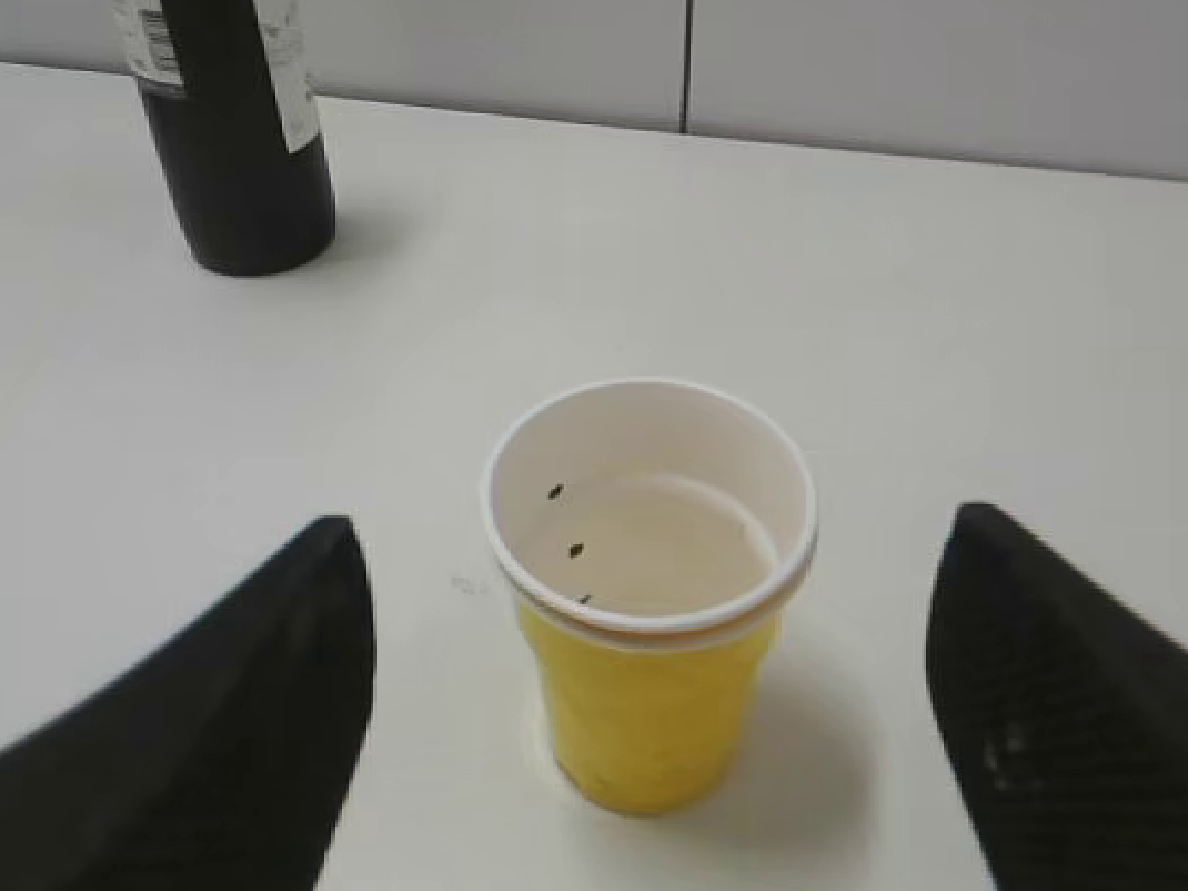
If you measured the cup with a tape, what would you get along its longest side? 93 mm
How much is the width of the cup? 61 mm
The cup — depth? 260 mm
